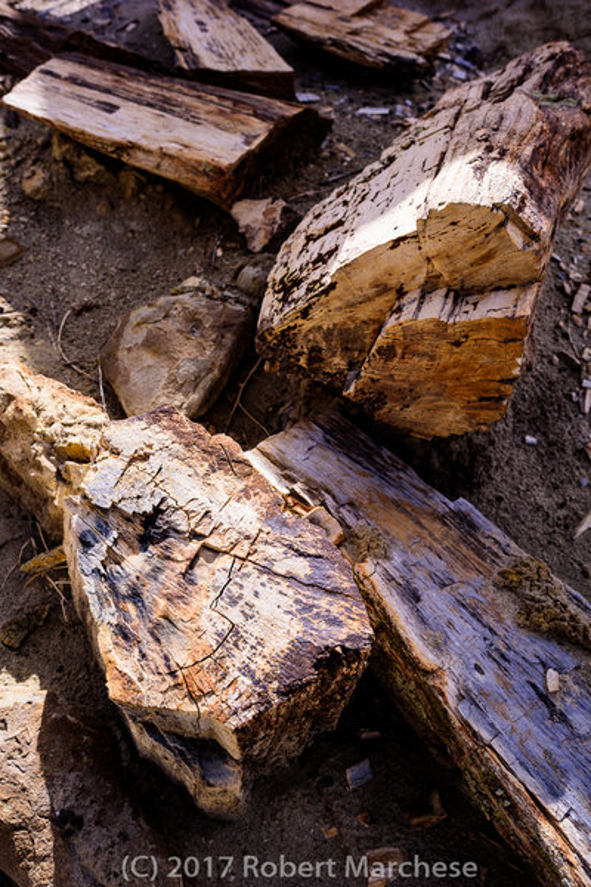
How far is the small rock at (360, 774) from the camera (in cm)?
202.3
